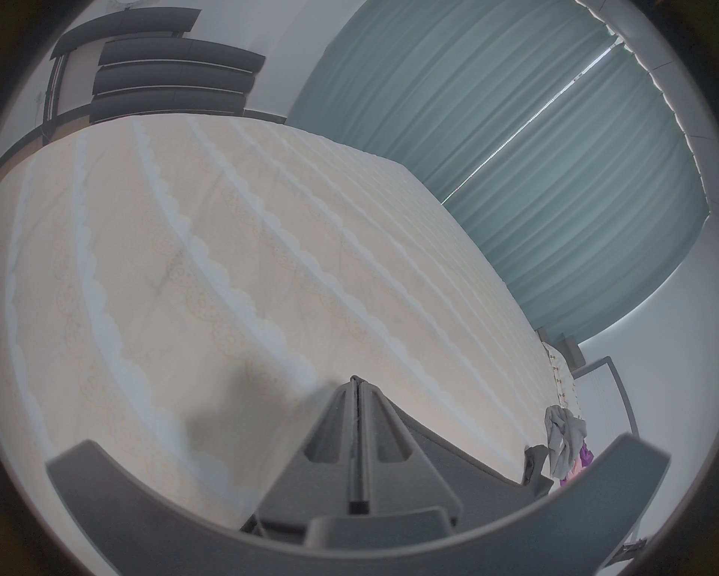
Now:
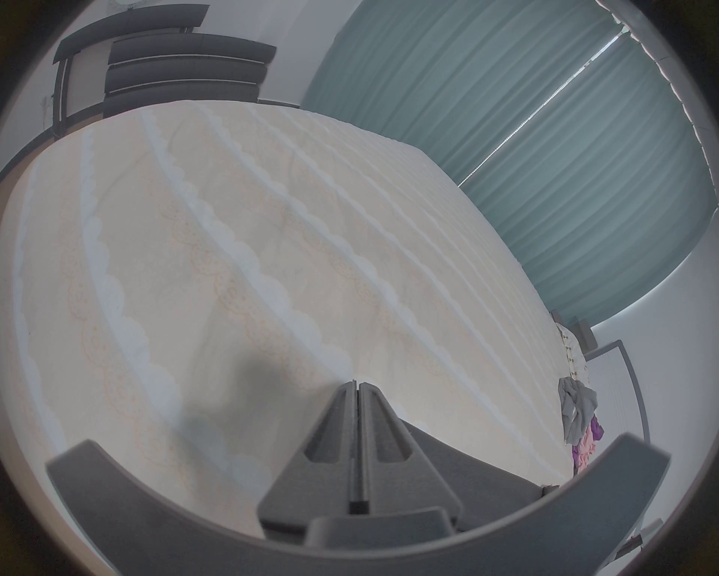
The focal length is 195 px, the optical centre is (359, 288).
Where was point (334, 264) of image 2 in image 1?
[223, 337]
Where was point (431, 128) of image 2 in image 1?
[417, 143]
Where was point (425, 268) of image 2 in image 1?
[376, 320]
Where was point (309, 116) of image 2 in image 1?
[269, 127]
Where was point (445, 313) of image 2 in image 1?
[398, 382]
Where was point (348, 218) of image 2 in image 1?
[267, 259]
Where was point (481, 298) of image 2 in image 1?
[457, 343]
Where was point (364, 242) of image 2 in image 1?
[282, 294]
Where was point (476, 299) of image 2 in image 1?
[450, 346]
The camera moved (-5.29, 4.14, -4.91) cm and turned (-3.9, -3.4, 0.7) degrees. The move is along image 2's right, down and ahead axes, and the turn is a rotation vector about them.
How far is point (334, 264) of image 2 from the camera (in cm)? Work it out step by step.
Match in image 1: (223, 337)
Lens distortion: too large to triangulate
Depth ≈ 15.3 cm
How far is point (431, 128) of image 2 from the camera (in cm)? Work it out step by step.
Match in image 1: (417, 143)
Lens distortion: too large to triangulate
Depth ≈ 113.9 cm
